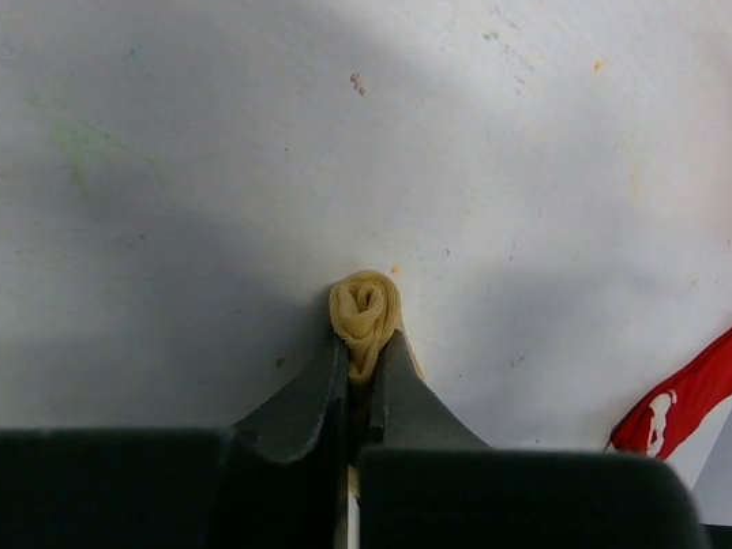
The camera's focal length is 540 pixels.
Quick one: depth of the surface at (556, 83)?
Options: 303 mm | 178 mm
178 mm
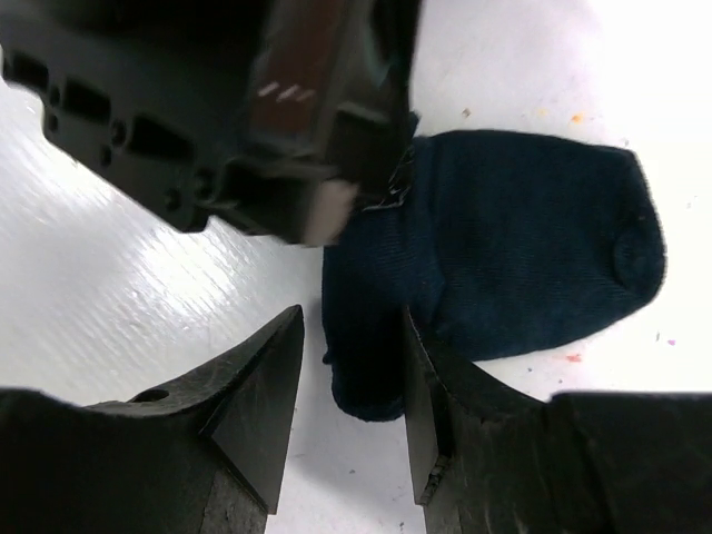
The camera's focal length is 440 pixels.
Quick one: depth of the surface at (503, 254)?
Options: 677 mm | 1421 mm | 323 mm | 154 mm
154 mm
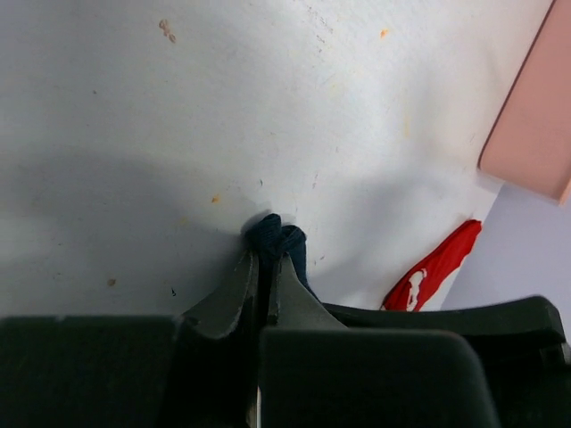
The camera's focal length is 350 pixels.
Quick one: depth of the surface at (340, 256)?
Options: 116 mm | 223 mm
223 mm
